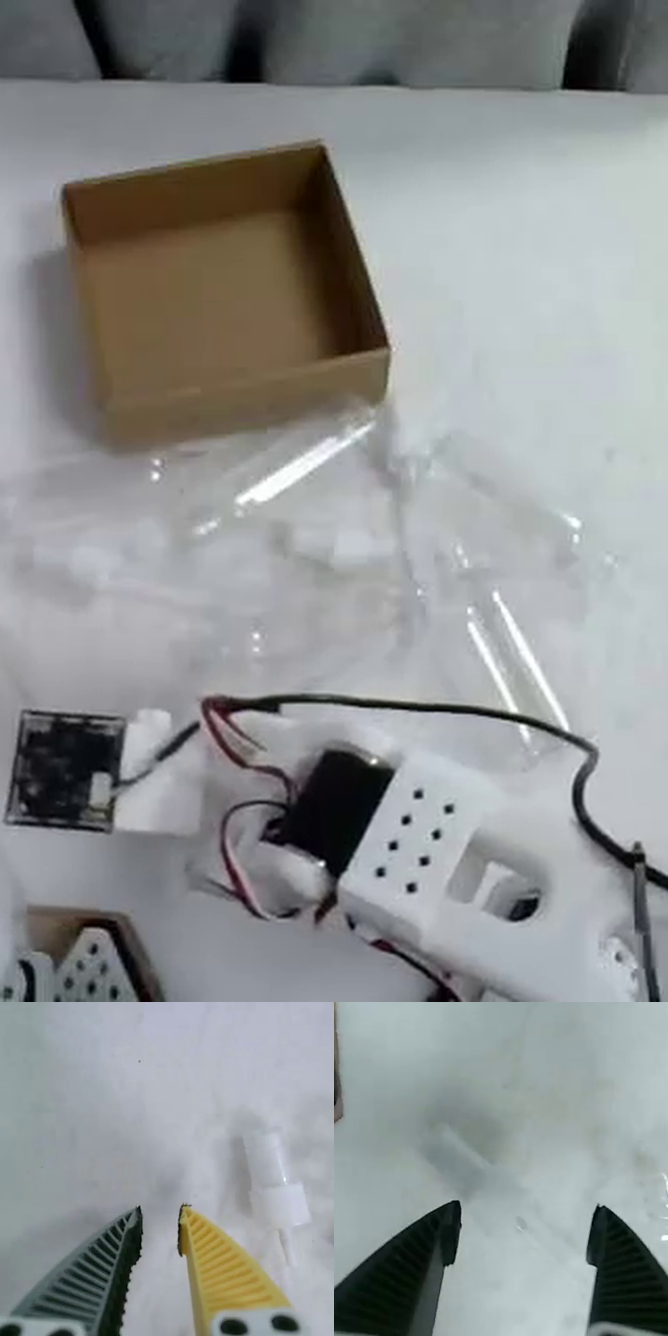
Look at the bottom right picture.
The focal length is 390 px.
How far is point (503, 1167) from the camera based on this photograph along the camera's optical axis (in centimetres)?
16.6

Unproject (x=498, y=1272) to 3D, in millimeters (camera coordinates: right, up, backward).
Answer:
(-1, -44, -167)

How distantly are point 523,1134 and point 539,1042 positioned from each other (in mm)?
39

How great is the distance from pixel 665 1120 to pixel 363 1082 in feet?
0.426

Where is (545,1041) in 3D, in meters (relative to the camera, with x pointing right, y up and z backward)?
(0.019, 0.054, -0.166)

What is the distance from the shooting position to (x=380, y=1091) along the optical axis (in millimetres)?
157

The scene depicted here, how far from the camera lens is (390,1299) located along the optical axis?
9.0 centimetres

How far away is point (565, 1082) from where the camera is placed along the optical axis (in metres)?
0.168

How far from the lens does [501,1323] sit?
0.552 feet

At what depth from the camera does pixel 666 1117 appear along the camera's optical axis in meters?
0.176

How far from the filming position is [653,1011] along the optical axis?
0.173 metres

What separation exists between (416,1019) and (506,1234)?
0.096 m

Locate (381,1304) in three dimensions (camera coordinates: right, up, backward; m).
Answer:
(-0.027, -0.031, -0.088)

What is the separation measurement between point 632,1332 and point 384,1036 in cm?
13.7

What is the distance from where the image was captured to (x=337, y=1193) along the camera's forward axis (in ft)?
0.509

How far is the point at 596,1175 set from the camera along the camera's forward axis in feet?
0.564

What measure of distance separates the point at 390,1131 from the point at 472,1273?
0.224 ft

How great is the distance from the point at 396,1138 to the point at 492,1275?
0.070 m
